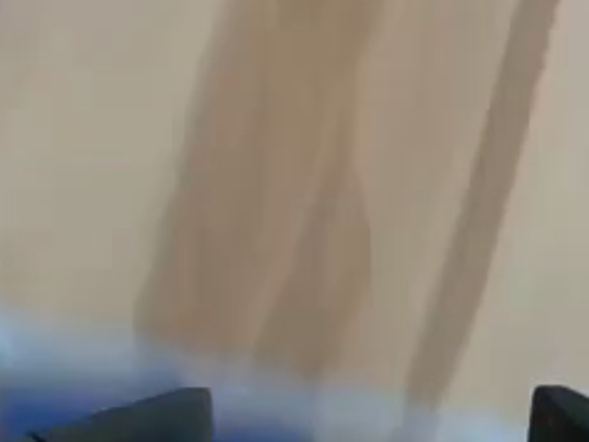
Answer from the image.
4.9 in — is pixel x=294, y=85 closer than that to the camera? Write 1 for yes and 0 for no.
0
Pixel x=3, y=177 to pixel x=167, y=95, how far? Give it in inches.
2.0 in
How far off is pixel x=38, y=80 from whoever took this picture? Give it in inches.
8.7 in
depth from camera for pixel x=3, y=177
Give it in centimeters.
21.5 cm
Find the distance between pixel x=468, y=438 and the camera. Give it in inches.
9.8 in
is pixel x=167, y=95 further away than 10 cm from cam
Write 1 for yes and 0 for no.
1
